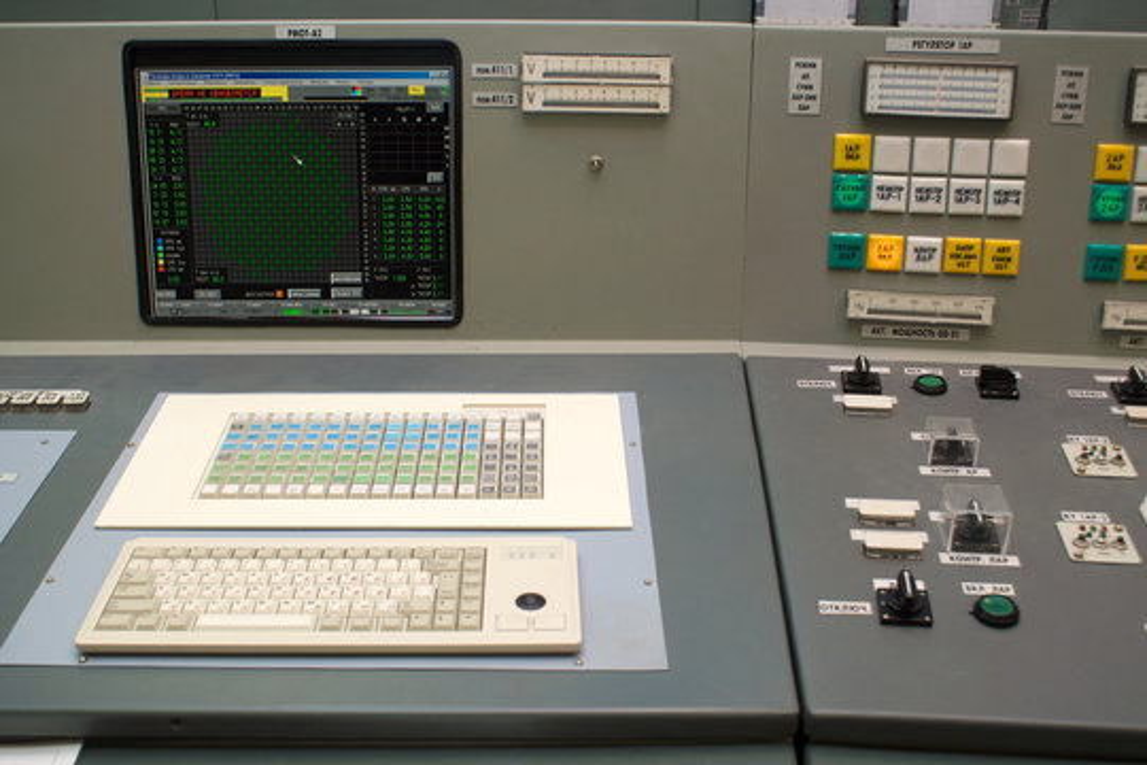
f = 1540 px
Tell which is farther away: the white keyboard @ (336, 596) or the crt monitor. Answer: The crt monitor, by depth.
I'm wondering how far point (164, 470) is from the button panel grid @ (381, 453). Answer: About 0.18 metres apart.
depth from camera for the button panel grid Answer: That's 1.32 metres.
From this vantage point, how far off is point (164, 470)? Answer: That's 1.31 metres.
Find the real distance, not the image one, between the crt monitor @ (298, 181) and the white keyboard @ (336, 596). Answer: I get 0.48 metres.
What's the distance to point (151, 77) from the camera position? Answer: It's 1.48 metres away.
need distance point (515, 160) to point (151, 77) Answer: Around 0.36 metres, point to point.
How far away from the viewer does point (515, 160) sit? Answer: Estimated at 1.47 metres.
